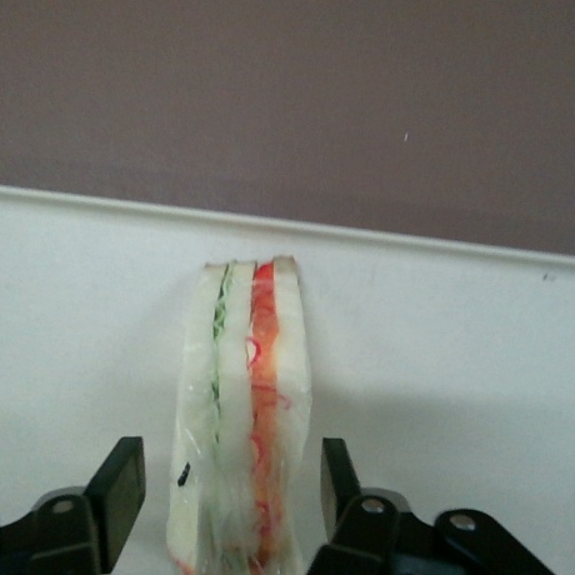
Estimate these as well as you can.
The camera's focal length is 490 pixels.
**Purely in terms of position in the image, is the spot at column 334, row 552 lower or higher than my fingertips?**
lower

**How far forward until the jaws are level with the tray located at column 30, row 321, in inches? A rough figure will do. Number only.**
3

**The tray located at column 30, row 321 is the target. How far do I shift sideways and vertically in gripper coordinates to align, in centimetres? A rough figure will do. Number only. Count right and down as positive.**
[-11, -3]

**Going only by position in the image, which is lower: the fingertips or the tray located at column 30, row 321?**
the fingertips

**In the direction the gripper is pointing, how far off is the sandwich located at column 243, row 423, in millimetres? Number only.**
33

